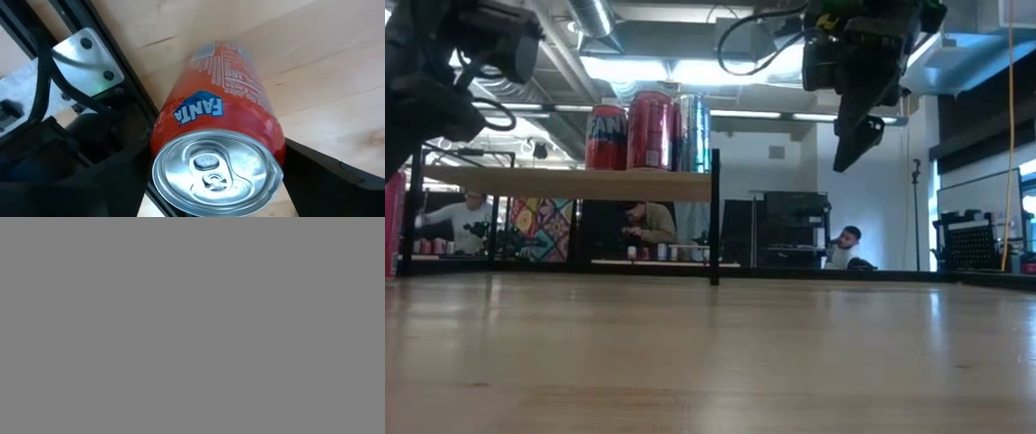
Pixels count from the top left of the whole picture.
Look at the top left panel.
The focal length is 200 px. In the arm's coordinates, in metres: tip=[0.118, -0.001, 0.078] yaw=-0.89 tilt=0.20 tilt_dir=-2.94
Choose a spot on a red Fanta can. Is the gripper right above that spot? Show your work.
Red Fanta can: at (216, 121)
Going straight down, the gripper lands at: (212, 144)
Offset right in the image ≈ 0.001 m
Offset up in the image ≈ 0.029 m
Image right, in the arm's axes = (cos(yaw), sin(yaw)) = (cos(-0.89), sin(-0.89)) = (0.629, -0.777)
Image up, in the arm's axes = (-sin(yaw), cos(yaw)) = (0.777, 0.629)
Move = offset right × image right + offset up × image up = 0.001 × (0.629, -0.777) + 0.029 × (0.777, 0.629) = (0.023, 0.017) m
Goal = tip + move = (0.118, -0.001) + (0.023, 0.017) = (0.141, 0.016) m
Length of the move = √(0.023² + 0.017²) = 0.029 m
Lined up (within 0.02 m)? 0.029 ≥ 0.02, so no
